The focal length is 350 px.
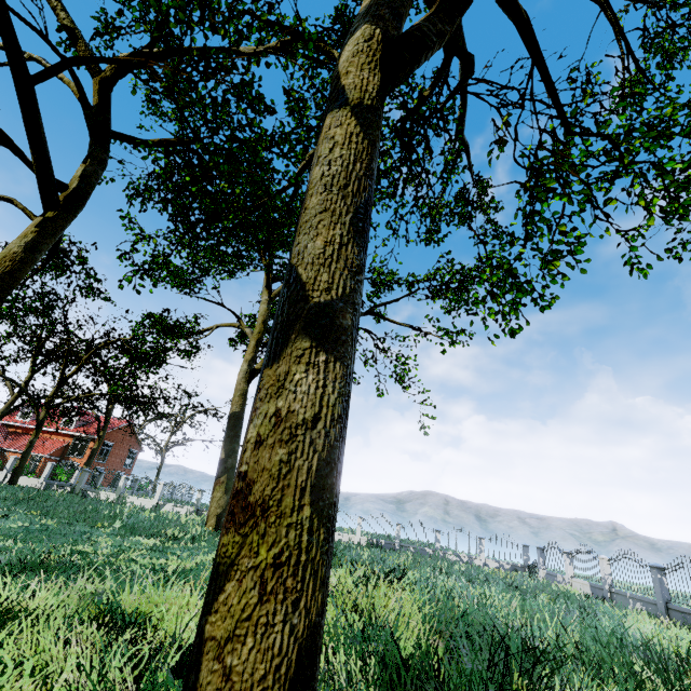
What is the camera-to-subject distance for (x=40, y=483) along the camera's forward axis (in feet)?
90.8

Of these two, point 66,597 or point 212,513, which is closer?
point 66,597

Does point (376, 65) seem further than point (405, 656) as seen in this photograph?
No

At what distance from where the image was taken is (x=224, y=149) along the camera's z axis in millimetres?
13188

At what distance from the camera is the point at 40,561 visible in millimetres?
7621

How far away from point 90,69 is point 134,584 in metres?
13.7

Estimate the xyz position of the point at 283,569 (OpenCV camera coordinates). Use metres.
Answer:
(-0.42, 1.53, 2.36)

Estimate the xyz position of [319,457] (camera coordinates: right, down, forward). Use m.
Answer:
(-0.21, 0.87, 2.68)

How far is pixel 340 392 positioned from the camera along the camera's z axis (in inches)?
116

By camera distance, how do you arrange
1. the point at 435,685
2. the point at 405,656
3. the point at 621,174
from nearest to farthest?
the point at 435,685, the point at 405,656, the point at 621,174

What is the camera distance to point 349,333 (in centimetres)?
314

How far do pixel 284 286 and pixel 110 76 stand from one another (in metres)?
12.1

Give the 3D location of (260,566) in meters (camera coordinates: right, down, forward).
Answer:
(-0.57, 1.50, 2.34)

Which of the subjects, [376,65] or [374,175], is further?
[376,65]

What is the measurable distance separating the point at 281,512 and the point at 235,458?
1973 cm

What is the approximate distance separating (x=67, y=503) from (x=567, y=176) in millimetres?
29186

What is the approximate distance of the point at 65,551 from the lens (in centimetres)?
952

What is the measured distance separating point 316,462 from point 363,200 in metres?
2.66

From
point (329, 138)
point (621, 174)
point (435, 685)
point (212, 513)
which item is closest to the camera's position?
point (329, 138)

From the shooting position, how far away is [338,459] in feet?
9.48

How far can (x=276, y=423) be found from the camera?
106 inches

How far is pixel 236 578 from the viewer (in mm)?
2350

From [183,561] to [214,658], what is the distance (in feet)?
34.8
